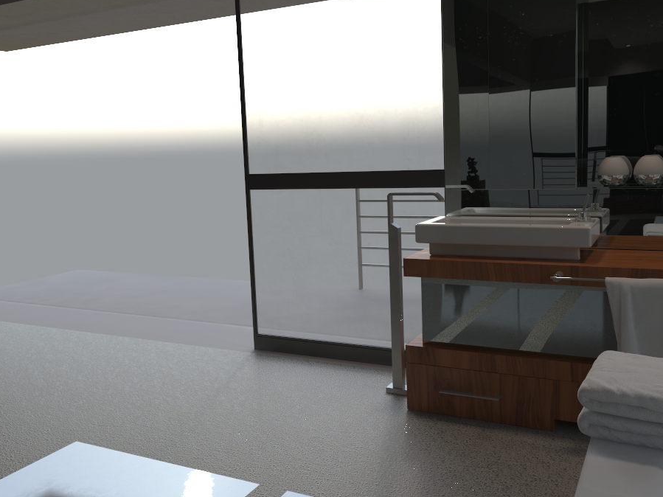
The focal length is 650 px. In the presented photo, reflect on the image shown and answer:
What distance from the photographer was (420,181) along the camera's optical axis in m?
3.41

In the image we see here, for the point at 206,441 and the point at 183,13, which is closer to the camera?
the point at 206,441

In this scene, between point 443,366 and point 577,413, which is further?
point 443,366

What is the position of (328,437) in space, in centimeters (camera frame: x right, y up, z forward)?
(-1, -80, 278)

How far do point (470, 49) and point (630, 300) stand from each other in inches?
55.5

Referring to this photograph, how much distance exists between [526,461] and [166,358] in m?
2.28

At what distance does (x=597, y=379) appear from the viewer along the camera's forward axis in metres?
1.55

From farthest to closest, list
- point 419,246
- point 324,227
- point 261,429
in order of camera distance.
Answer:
point 324,227, point 419,246, point 261,429

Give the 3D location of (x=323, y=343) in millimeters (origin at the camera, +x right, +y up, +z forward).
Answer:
(-47, -553, 3835)

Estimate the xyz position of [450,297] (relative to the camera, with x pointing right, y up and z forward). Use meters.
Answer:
(0.53, -0.22, 2.91)

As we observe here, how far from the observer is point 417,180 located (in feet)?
11.2

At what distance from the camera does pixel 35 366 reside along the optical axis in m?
3.91

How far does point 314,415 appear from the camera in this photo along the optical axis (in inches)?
119

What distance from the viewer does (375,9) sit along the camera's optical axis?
6131 mm

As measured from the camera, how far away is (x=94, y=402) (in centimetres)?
330

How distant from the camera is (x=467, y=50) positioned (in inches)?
123

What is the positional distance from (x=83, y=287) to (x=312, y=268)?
220 cm

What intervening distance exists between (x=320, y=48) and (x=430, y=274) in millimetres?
3992

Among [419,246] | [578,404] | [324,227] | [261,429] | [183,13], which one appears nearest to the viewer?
[578,404]

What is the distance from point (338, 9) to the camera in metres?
6.22

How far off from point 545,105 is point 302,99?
3.80 meters

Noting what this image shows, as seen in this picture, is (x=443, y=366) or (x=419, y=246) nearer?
(x=443, y=366)

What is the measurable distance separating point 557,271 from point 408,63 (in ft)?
12.2
